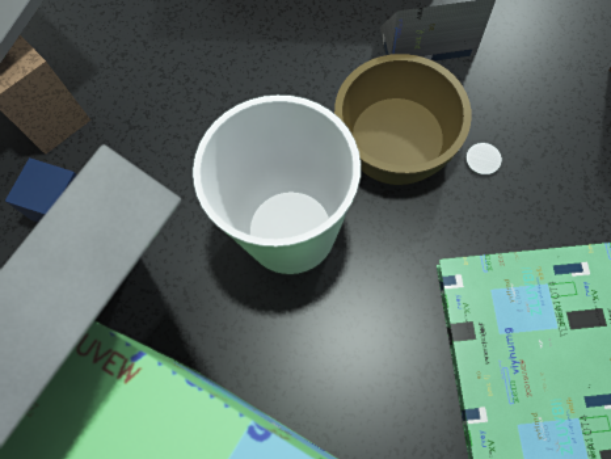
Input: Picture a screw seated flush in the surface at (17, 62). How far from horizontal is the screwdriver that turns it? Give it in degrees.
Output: 90
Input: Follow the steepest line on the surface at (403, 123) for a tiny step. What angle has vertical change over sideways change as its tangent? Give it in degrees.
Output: 0
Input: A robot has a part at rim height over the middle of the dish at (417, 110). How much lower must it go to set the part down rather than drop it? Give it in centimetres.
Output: 3
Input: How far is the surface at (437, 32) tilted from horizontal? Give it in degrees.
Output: 90
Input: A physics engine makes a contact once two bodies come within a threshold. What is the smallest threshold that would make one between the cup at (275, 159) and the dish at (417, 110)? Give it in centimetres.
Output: 2
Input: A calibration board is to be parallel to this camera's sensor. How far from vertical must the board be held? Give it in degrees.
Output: 69
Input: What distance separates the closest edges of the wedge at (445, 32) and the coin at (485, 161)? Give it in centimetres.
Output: 7
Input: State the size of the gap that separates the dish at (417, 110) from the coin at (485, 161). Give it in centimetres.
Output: 1
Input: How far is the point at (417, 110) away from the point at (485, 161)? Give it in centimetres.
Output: 5
